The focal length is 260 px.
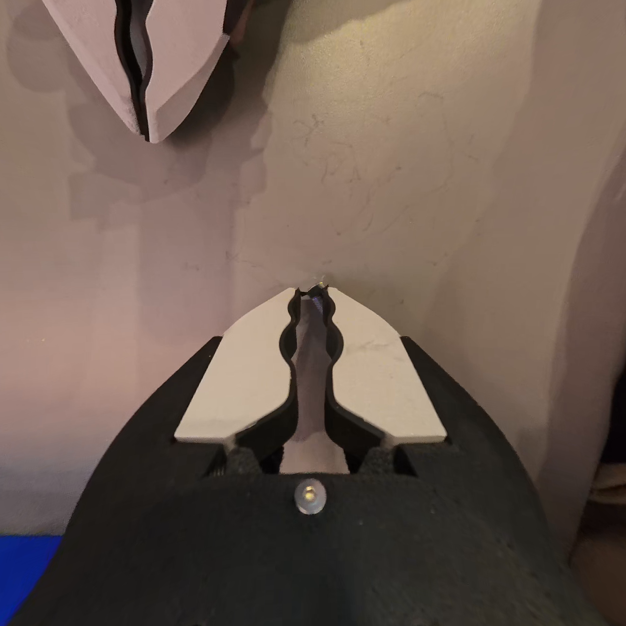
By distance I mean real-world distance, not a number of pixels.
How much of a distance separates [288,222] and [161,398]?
0.110 metres

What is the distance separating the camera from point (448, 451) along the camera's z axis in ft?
0.197

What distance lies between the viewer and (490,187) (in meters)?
0.160

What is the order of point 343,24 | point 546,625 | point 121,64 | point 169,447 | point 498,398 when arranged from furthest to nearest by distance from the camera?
point 498,398
point 343,24
point 121,64
point 169,447
point 546,625

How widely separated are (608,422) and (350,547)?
274mm

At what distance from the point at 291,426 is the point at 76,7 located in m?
0.147

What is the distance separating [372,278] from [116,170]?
14.7 cm

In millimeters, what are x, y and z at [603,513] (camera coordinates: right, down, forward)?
(227, 157, 206)

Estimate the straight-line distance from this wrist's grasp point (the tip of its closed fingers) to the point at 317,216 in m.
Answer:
0.045

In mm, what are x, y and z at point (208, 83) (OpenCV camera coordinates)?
(-53, -116, 132)

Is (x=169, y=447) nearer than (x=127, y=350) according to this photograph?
Yes

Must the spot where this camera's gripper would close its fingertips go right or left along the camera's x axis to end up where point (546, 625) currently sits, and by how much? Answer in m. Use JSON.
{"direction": "right", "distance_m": 0.032}

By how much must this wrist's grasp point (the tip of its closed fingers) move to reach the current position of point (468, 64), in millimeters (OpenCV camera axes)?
(87, -129, 4)

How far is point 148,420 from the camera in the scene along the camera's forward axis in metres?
0.066

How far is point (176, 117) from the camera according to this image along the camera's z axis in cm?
11.5

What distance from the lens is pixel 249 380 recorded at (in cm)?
7.7

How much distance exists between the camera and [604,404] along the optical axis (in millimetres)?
197

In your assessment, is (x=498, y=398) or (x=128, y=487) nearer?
(x=128, y=487)

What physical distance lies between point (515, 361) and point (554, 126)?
0.483 ft

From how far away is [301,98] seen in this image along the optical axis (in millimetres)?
139

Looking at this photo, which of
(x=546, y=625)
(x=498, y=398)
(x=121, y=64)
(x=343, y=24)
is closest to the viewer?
(x=546, y=625)

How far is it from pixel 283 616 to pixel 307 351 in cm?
12.6

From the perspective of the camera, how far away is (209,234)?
14.4 centimetres

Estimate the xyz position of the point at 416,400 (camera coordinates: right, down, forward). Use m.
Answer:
(0.028, 0.024, 0.071)

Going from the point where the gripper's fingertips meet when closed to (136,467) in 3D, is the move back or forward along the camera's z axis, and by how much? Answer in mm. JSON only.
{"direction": "back", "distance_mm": 86}

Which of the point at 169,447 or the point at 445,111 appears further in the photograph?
the point at 445,111

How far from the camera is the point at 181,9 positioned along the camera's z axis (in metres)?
0.088
